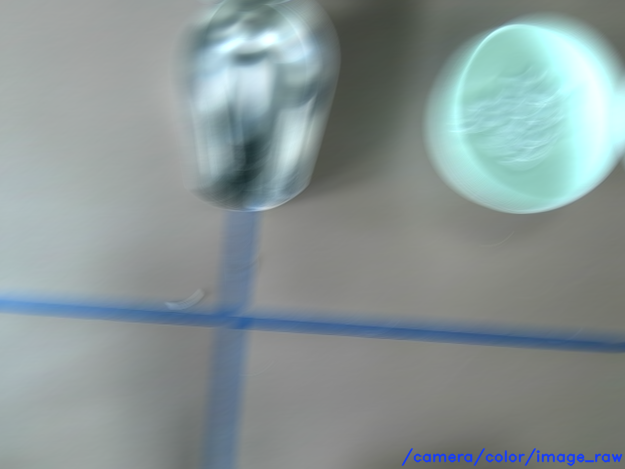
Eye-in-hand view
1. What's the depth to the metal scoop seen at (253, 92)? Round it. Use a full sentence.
In camera coordinates, the metal scoop seen at (253, 92) has a depth of 0.33 metres.
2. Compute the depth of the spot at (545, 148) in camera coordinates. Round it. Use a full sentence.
The estimated depth of the spot at (545, 148) from the camera is 0.37 metres.
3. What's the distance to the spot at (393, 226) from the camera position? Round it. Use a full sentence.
The camera sees the spot at (393, 226) at a depth of 0.37 metres.
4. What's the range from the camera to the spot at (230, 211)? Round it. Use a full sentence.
The picture puts the spot at (230, 211) at a depth of 0.36 metres.
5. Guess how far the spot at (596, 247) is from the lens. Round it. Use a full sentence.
The camera is separated from the spot at (596, 247) by 0.39 metres.
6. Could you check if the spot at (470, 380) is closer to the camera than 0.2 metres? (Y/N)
N
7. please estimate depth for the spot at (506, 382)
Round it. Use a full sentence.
The distance from the camera to the spot at (506, 382) comes out to 0.39 metres.
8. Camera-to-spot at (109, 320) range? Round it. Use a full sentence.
The distance from the camera to the spot at (109, 320) comes out to 0.35 metres.
